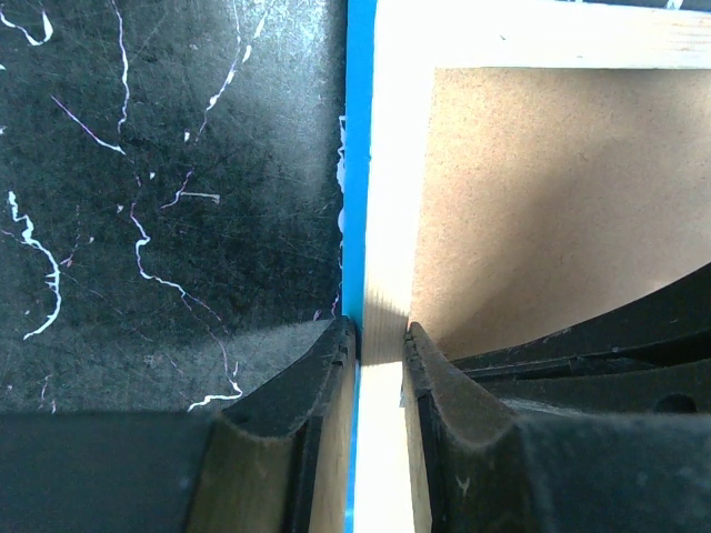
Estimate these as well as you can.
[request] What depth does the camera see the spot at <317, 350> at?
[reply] The spot at <317, 350> has a depth from the camera of 11.5 centimeters.
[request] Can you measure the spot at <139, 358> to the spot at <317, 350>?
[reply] Going straight from the spot at <139, 358> to the spot at <317, 350> covers 6.1 centimeters.
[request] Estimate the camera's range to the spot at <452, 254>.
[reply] The z-distance from the camera to the spot at <452, 254> is 14.7 centimeters.
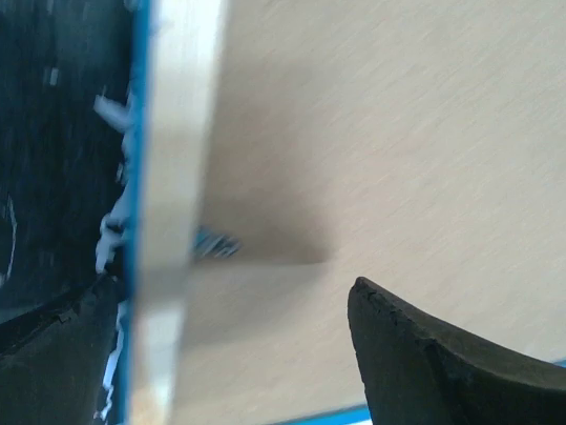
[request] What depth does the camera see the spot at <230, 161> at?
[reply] The spot at <230, 161> has a depth from the camera of 12.7 centimeters.
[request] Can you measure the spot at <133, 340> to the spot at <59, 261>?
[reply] Going straight from the spot at <133, 340> to the spot at <59, 261> covers 3.9 centimeters.
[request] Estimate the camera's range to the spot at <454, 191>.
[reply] The z-distance from the camera to the spot at <454, 191> is 16.9 centimeters.
